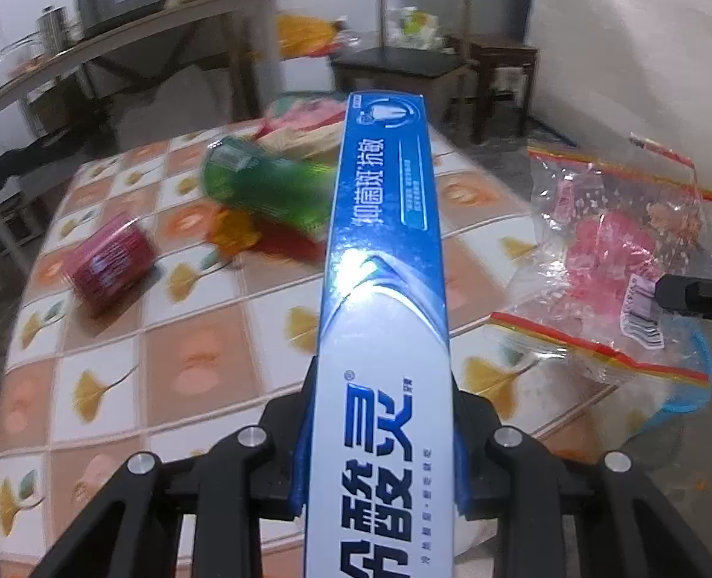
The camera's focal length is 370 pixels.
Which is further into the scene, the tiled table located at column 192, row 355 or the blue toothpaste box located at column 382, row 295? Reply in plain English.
Of the tiled table located at column 192, row 355 and the blue toothpaste box located at column 382, row 295, the one sitting further away is the tiled table.
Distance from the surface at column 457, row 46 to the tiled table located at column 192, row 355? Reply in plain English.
The surface at column 457, row 46 lies at a distance from the tiled table located at column 192, row 355 of about 1.520m.
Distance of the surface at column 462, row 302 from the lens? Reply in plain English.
The image puts the surface at column 462, row 302 at a depth of 0.282m.
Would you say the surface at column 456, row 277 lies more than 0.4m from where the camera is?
No.
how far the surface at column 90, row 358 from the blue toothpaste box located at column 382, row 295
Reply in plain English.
The actual distance between the surface at column 90, row 358 and the blue toothpaste box located at column 382, row 295 is close to 0.298m.
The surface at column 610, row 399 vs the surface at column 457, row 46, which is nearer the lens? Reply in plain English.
In the comparison between the surface at column 610, row 399 and the surface at column 457, row 46, the closer to the camera is the surface at column 610, row 399.
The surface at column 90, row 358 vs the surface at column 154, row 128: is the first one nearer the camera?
Yes.
